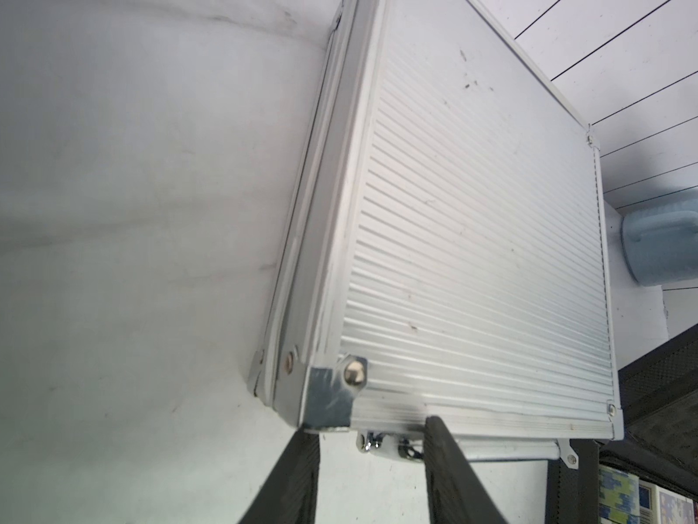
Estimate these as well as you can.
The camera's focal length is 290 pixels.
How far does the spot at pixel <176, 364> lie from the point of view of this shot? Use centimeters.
11.1 centimeters

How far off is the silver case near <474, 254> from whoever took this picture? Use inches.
4.7 inches

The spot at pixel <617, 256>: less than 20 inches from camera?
yep

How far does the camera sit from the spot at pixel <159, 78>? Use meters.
0.122 meters

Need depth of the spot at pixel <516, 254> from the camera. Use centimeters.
13.5 centimeters

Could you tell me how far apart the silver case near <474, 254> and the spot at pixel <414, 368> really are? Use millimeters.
53 millimeters

